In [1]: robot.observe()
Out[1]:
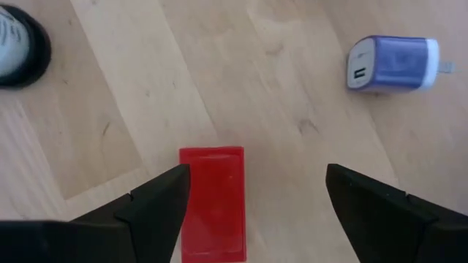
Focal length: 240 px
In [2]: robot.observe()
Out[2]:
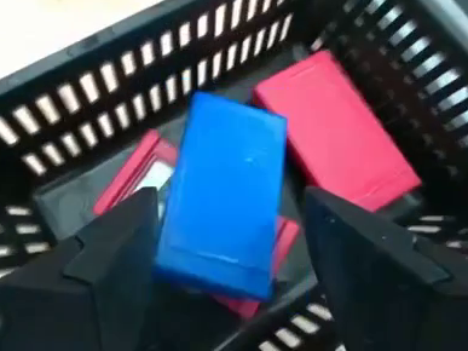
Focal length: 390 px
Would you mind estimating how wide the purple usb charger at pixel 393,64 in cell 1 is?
0.03 m
